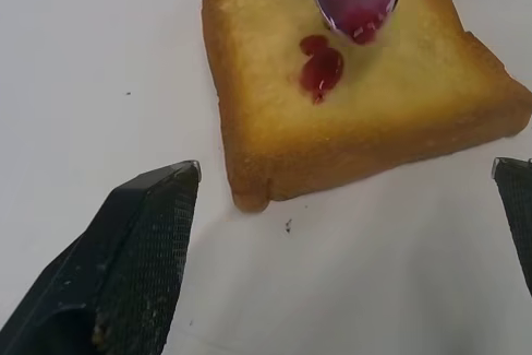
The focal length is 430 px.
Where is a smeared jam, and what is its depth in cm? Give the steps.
Pixel: (321, 73)
Opposite edges: (302, 69), (342, 69)
Size in pixels = 342 − 302 = 40 px
Physical size ≈ 1.5 cm
Distance from the camera = focal length × physical size / size in pixels = 430 × 1.5 / 40 = 16.1 cm
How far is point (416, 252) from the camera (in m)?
0.140
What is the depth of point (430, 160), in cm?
16.1
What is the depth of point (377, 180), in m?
0.157
